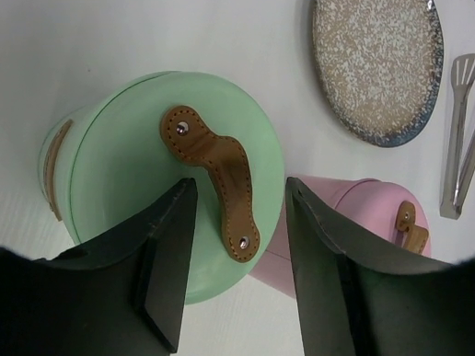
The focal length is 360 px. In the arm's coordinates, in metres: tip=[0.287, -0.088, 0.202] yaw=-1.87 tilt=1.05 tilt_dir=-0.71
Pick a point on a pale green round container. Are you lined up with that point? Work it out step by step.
Pale green round container: at (116, 166)
Going straight down, the gripper lands at: (229, 186)
Gap right in the picture ≈ -0.043 m
Gap up in the picture ≈ 0.009 m
Picture right, in the arm's axes = (cos(yaw), sin(yaw)) = (cos(-1.87), sin(-1.87)) = (-0.295, -0.956)
Picture up, in the arm's axes = (-sin(yaw), cos(yaw)) = (0.956, -0.295)
Move = gap right × picture right + gap up × picture up = -0.043 × (-0.295, -0.956) + 0.009 × (0.956, -0.295) = (0.021, 0.038) m
Goal = tip + move = (0.287, -0.088) + (0.021, 0.038) = (0.308, -0.050) m
Length of the move = √(0.021² + 0.038²) = 0.043 m
Lined up (within 0.02 m)? 0.043 ≥ 0.02, so no
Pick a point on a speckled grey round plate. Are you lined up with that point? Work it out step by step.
Speckled grey round plate: at (376, 32)
Going straight down, the gripper lands at: (229, 186)
Gap right in the picture ≈ 0.333 m
Gap up in the picture ≈ 0.179 m
Picture right, in the arm's axes = (cos(yaw), sin(yaw)) = (cos(-1.87), sin(-1.87)) = (-0.295, -0.956)
Picture up, in the arm's axes = (-sin(yaw), cos(yaw)) = (0.956, -0.295)
Move = gap right × picture right + gap up × picture up = 0.333 × (-0.295, -0.956) + 0.179 × (0.956, -0.295) = (0.073, -0.371) m
Goal = tip + move = (0.287, -0.088) + (0.073, -0.371) = (0.360, -0.459) m
Length of the move = √(0.073² + (-0.371)²) = 0.378 m
Lined up (within 0.02 m)? 0.378 ≥ 0.02, so no
